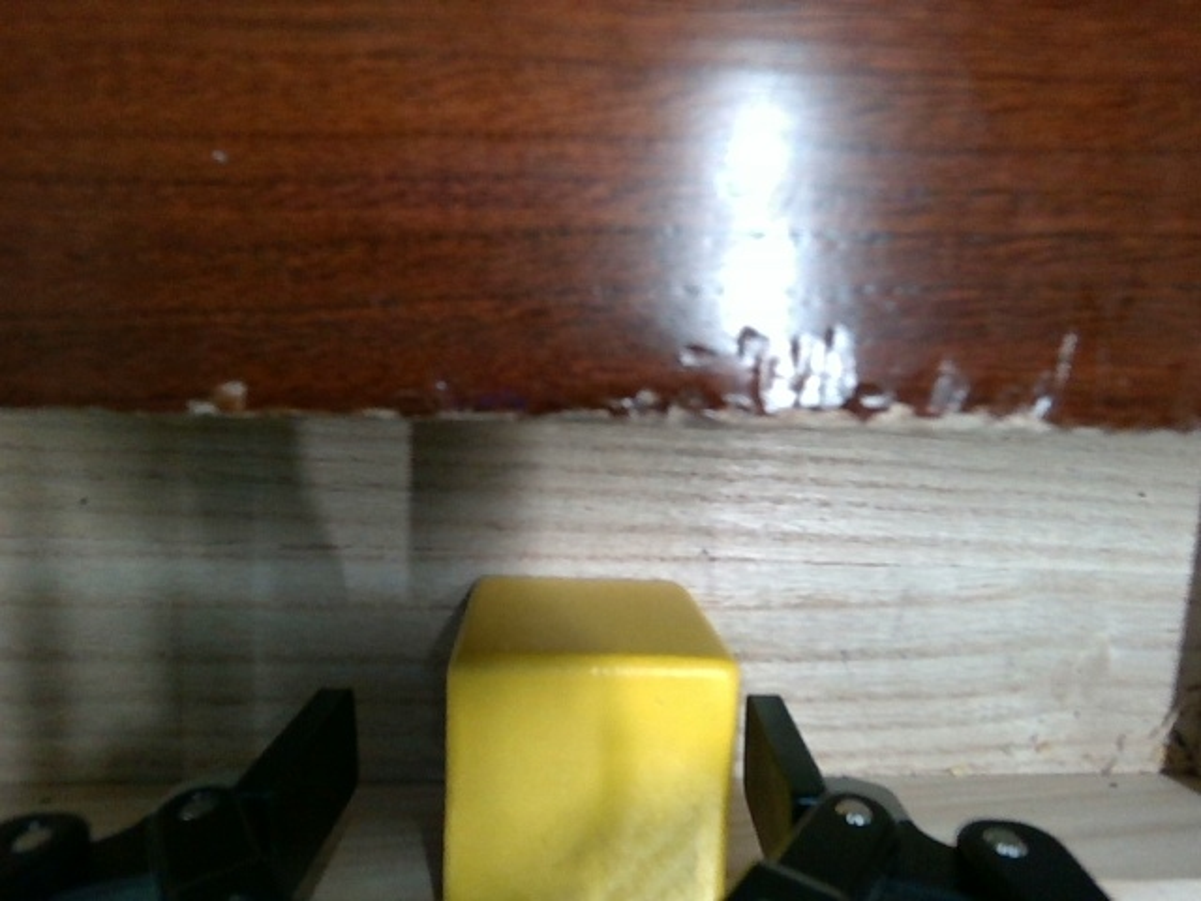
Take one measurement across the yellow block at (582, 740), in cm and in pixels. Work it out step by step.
Actual span ≈ 5.0 cm
Edges: (446, 738), (732, 744)
Span in pixels = √((732 − 446)² + (744 − 738)²) = 286 px
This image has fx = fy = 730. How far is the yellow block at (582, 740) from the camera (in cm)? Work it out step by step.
Depth = focal length × actual span / span in pixels = 730 × 5.0 / 286 = 12.8 cm
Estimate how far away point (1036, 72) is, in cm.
8.1
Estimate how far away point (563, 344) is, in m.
0.078
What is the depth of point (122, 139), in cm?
7.2
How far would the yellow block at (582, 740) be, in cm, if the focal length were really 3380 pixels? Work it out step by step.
Depth = focal length × actual span / span in pixels = 3380 × 5.0 / 286 = 59.1 cm
